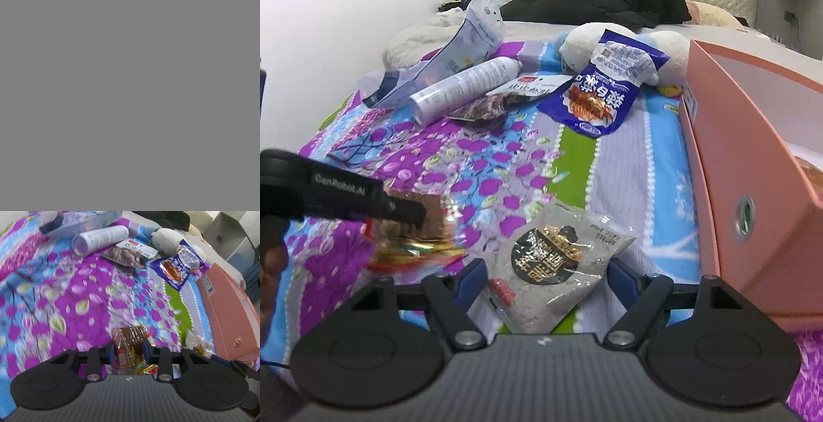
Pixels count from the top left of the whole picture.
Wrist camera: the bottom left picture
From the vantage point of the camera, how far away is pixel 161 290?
295 mm

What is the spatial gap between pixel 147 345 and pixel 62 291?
15.4 cm

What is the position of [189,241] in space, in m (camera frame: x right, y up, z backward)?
(0.371, 0.446, -0.597)

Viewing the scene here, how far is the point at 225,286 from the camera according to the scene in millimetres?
264

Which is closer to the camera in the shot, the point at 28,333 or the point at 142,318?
the point at 28,333

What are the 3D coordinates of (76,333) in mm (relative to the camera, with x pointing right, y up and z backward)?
(-73, -28, -154)

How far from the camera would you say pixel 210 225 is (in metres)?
1.296

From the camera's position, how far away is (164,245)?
1.166 ft

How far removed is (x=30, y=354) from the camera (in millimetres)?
108

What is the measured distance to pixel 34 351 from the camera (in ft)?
0.369

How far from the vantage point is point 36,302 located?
14.3cm

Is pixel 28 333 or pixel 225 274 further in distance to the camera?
pixel 225 274

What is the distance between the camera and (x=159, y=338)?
0.199 m

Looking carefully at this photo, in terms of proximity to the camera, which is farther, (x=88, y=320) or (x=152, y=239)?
(x=152, y=239)

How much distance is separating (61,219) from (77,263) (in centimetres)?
14.3

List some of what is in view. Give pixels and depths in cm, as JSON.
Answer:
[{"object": "blue snack bag", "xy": [177, 271], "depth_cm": 32.9}, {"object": "white plush toy", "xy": [167, 241], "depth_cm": 34.0}, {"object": "dark dried-fruit packet", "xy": [127, 256], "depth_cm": 27.0}, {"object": "pink box", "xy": [227, 311], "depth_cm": 24.6}, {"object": "white spray can", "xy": [100, 239], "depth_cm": 24.7}, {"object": "flowered quilt", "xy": [81, 292], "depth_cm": 18.7}]

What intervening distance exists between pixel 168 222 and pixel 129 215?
0.293 m

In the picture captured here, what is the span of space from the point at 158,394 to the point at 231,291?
0.339 m
